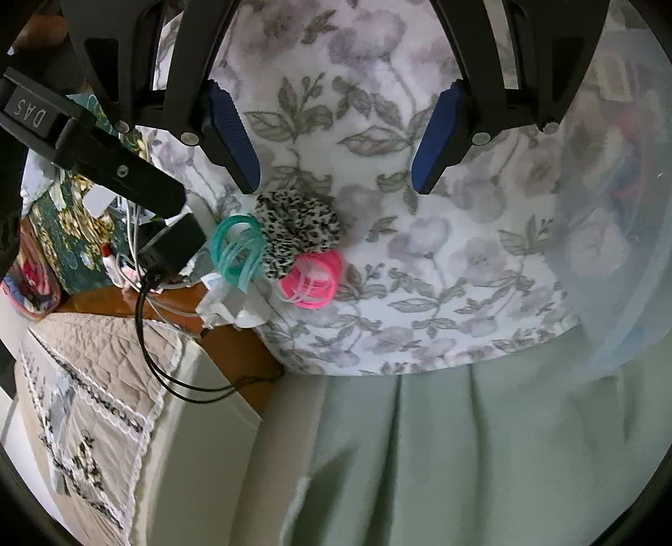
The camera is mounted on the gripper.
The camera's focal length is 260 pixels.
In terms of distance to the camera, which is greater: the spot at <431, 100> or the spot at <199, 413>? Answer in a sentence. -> Seen from the camera, of the spot at <431, 100> and the spot at <199, 413> the further one is the spot at <199, 413>.
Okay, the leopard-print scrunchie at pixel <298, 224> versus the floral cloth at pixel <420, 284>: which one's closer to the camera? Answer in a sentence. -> Depth-wise, of the leopard-print scrunchie at pixel <298, 224> and the floral cloth at pixel <420, 284>, the nearer is the leopard-print scrunchie.
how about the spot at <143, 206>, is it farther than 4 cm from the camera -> yes
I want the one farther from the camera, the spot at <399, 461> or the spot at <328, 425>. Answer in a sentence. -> Measured from the camera, the farther of the spot at <399, 461> and the spot at <328, 425> is the spot at <328, 425>.
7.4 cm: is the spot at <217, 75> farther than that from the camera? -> yes
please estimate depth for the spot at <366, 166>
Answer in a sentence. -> From where the picture was taken, the spot at <366, 166> is about 21.6 cm away.
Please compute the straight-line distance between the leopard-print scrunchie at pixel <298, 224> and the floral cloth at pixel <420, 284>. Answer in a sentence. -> From the leopard-print scrunchie at pixel <298, 224> to the floral cloth at pixel <420, 284> it is 15.4 cm.
